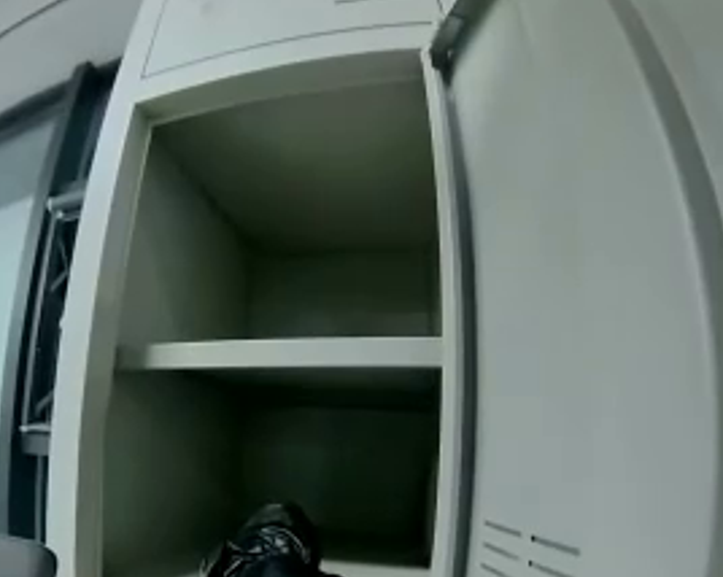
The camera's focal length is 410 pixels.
Looking through the camera, the spot at (465, 222) is about 257 mm away.
The range from the camera to the spot at (244, 200) is 496 mm.
The image puts the spot at (357, 327) at a depth of 618 mm.
